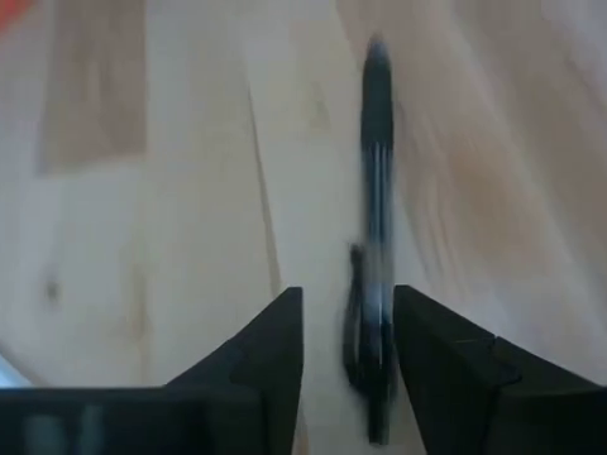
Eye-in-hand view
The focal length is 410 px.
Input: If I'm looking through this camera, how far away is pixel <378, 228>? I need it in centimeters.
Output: 13.3 cm.
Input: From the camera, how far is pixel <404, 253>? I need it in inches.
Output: 5.1 in.
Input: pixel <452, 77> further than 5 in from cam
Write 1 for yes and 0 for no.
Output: 1
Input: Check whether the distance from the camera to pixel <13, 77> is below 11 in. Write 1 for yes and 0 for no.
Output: 1
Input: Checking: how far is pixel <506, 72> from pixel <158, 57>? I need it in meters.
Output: 0.145 m.
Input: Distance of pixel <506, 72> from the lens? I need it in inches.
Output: 6.1 in.
